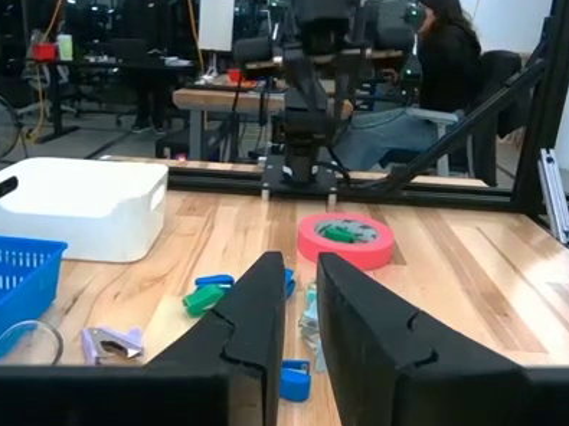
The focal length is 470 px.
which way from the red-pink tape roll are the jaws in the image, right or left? left
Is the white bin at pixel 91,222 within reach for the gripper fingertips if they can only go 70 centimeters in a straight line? Yes
